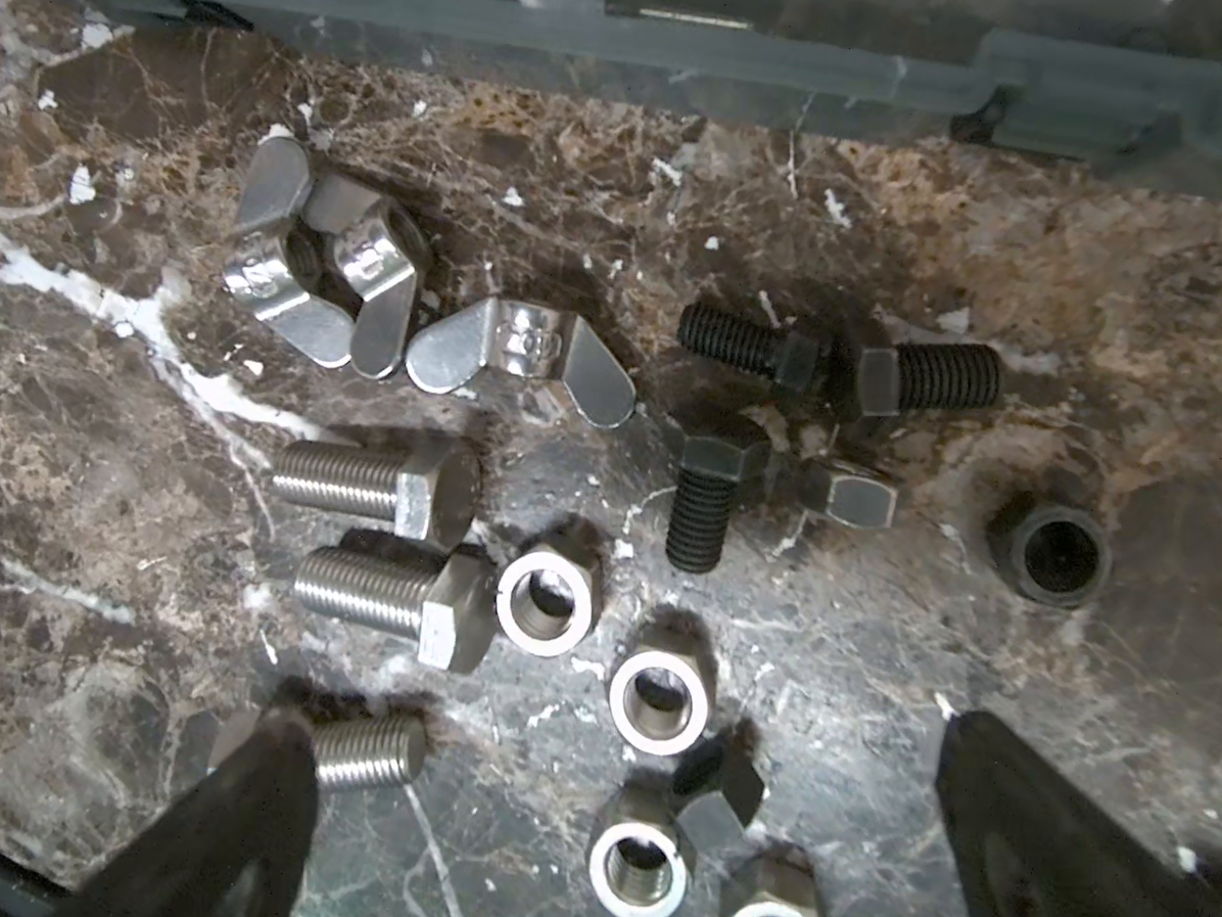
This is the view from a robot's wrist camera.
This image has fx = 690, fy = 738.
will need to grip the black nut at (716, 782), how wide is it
2.1 cm
